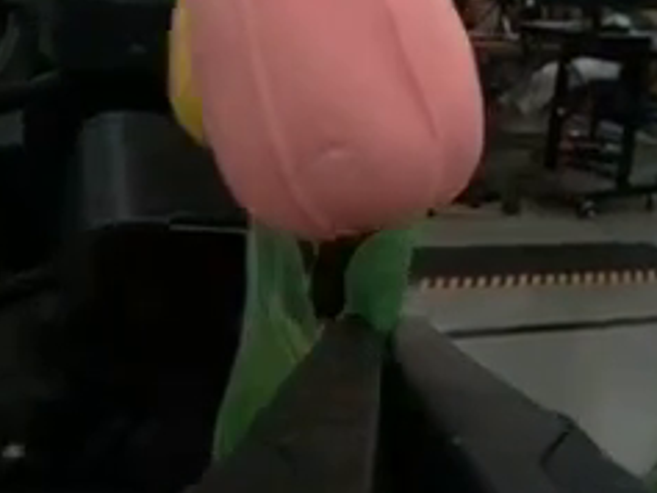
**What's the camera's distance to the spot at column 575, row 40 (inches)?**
182 in or so.

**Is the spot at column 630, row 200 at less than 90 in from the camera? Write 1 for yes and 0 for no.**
0

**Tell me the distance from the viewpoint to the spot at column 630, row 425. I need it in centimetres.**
Its depth is about 258 cm.

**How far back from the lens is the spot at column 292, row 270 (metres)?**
0.11 m from the camera.

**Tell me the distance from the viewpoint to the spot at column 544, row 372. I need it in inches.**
It's roughly 113 in from the lens.

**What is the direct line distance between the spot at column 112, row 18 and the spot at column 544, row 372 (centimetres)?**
Around 278 cm, point to point.

